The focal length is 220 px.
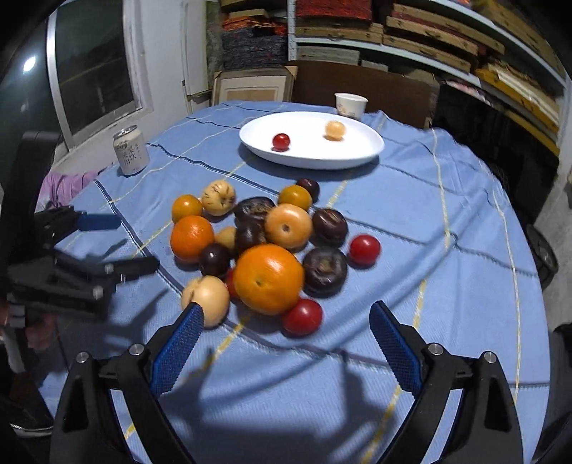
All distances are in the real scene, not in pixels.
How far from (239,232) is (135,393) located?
15.8 cm

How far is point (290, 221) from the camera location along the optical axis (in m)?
0.202

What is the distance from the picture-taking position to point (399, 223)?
9.70 inches

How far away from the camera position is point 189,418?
0.110 meters

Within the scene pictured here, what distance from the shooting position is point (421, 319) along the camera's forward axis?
0.164m

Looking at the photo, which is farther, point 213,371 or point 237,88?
point 237,88

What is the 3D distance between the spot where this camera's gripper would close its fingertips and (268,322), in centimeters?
5.1

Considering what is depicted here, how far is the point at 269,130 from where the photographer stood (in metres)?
0.412

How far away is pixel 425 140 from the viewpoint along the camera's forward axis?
42.3cm

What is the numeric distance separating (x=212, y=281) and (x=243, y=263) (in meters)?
0.040

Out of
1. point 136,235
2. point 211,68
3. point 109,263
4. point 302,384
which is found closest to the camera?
point 109,263

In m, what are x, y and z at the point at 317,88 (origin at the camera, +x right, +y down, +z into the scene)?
(0.185, -0.957, 1.107)

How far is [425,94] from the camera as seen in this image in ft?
2.759

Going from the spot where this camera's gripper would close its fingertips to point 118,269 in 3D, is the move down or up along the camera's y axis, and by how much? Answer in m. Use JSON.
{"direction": "up", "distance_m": 0.018}

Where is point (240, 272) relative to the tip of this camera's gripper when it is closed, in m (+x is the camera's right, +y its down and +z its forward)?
(-0.032, -0.018, 0.011)

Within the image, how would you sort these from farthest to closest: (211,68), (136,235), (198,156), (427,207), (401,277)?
(211,68) → (198,156) → (427,207) → (136,235) → (401,277)

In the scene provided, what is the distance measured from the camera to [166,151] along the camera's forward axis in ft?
1.283

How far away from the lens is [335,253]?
188mm

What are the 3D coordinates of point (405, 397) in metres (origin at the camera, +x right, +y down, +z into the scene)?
(0.091, 0.118, 0.120)

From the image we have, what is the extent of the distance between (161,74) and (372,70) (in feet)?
4.318

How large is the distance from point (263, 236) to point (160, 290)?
0.378 ft

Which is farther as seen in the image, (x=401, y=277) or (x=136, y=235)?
(x=136, y=235)

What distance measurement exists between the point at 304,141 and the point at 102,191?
0.415 m

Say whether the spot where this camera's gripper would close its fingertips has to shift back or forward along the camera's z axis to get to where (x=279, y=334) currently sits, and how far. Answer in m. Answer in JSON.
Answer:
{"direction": "forward", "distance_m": 0.033}

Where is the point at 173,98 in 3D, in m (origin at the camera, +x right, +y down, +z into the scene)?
(-0.791, -1.001, 1.125)

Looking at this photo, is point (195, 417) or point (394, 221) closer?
point (195, 417)

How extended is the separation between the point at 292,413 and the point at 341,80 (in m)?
1.452
